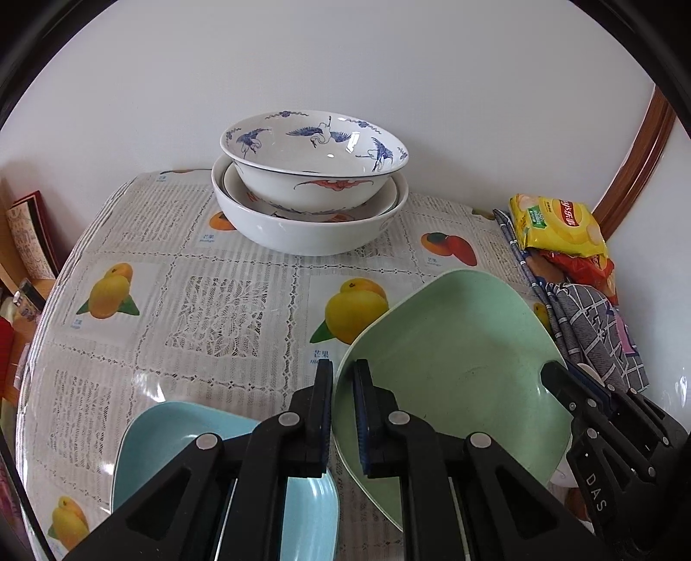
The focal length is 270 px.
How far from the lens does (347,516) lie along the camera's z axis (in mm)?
137

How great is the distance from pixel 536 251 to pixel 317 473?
0.453 meters

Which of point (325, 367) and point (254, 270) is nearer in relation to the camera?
point (325, 367)

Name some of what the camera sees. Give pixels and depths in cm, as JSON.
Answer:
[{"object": "light blue plate", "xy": [173, 436], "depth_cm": 13.4}, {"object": "larger white bowl", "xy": [311, 233], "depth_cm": 19.6}, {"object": "blue-crane bowl", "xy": [315, 156], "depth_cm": 28.7}, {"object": "square green plate", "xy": [454, 367], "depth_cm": 14.6}]

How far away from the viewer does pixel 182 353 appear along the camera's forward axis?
178mm

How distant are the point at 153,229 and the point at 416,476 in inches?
12.82

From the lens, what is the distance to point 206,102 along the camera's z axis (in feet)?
0.801

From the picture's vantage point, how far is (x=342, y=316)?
22.0cm

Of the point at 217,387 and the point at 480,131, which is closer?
the point at 217,387

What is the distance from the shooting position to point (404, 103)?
0.276m

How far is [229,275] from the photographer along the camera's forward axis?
0.228m

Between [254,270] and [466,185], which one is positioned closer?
[254,270]

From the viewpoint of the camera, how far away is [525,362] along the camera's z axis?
14.6 centimetres

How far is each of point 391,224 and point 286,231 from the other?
0.167 metres

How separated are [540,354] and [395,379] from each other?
0.347 feet

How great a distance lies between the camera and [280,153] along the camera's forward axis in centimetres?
27.2

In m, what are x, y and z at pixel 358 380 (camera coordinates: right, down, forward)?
(0.007, 0.032, 0.104)

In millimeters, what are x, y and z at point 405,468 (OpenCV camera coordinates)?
(18, 47, 63)
